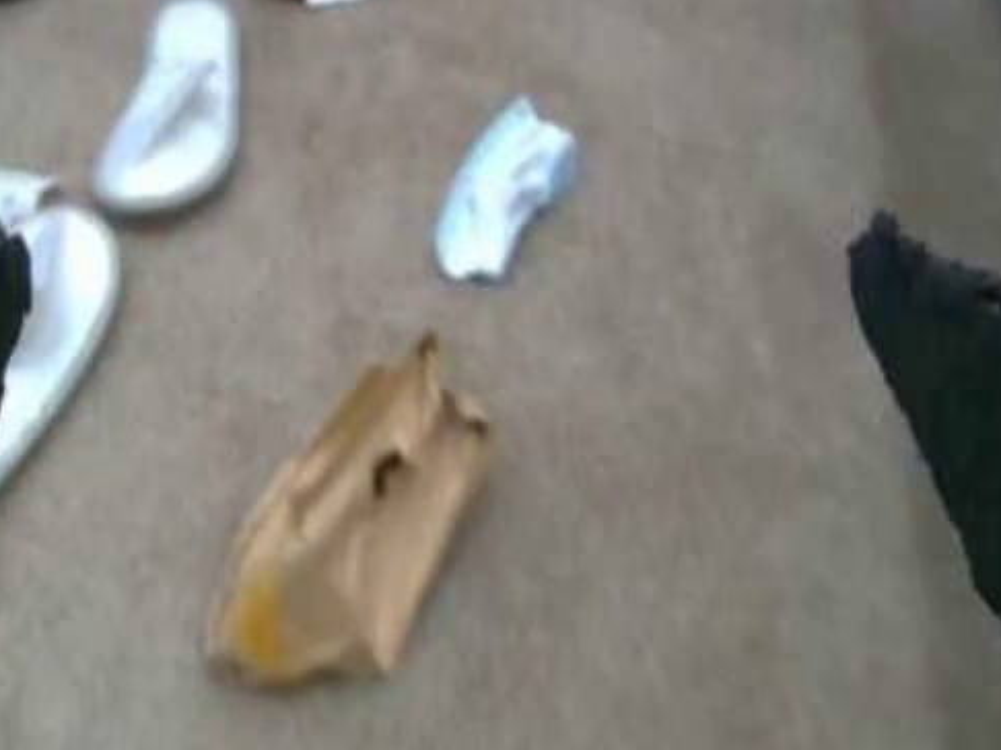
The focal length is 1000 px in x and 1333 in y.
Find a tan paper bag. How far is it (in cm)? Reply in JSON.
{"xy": [353, 516], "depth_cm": 51.9}
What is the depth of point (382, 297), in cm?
70.0
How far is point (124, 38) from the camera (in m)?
0.952
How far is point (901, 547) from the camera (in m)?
0.556
